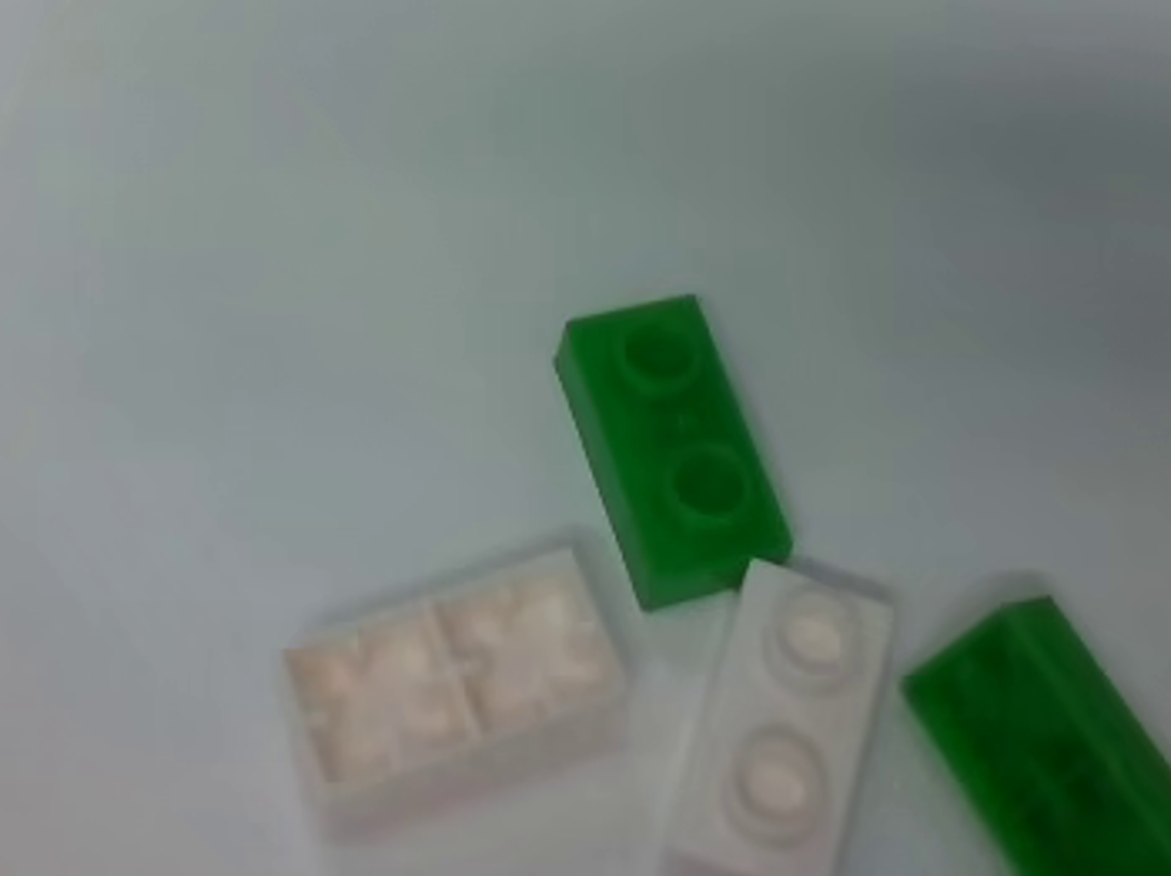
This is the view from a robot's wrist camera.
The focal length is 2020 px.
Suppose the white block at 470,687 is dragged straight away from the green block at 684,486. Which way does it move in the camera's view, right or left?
left

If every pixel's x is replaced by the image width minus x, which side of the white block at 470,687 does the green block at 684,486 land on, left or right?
left

